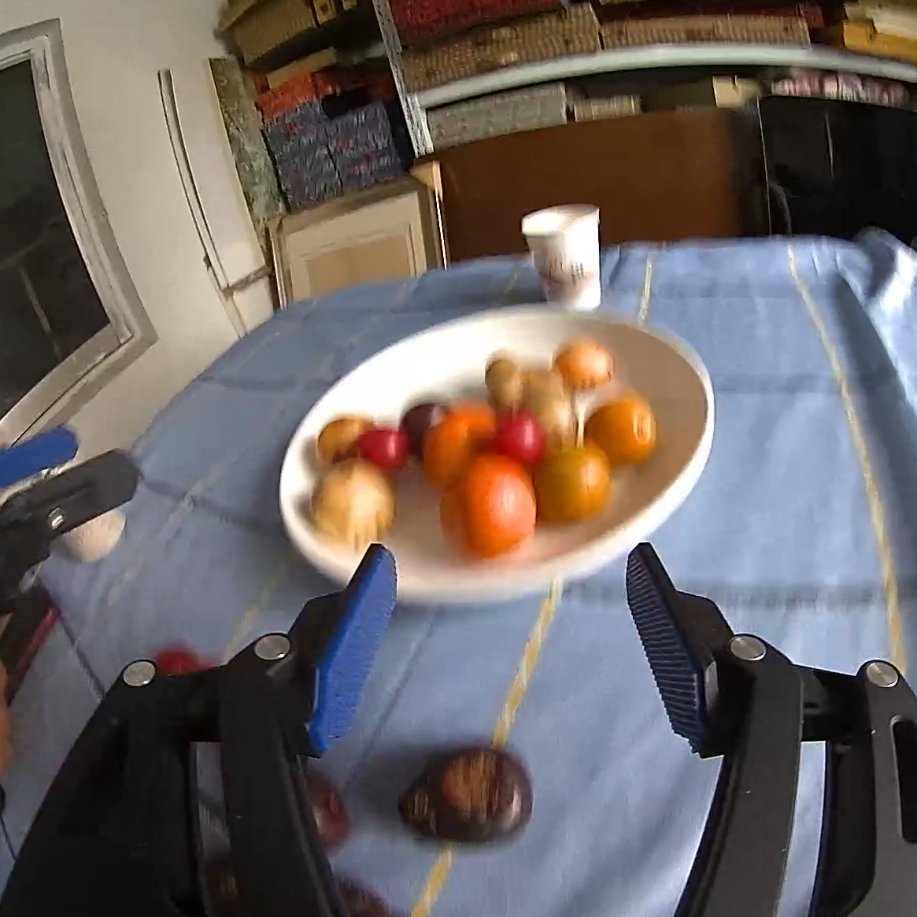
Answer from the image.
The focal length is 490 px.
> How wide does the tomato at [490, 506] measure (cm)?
~3.8 centimetres
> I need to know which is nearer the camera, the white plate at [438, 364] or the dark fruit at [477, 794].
The dark fruit
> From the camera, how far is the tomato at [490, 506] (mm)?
~197 millimetres
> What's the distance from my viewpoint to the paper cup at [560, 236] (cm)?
~40.0 centimetres
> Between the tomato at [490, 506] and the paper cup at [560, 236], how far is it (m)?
~0.290 metres
